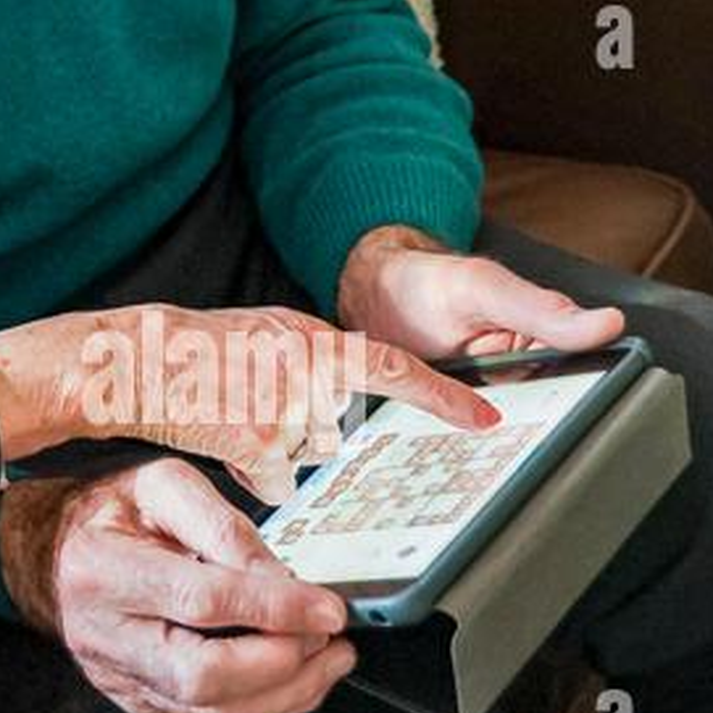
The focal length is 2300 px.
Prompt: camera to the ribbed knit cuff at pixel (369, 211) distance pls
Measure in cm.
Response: 112.0 centimetres

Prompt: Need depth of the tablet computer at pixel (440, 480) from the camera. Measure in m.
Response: 0.896 metres

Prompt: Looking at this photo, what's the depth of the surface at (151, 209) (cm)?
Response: 111.4 centimetres

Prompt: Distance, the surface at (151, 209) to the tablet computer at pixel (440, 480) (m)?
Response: 0.278 metres

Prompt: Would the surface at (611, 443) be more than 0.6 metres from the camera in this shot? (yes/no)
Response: yes

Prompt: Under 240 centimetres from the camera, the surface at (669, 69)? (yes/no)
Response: yes

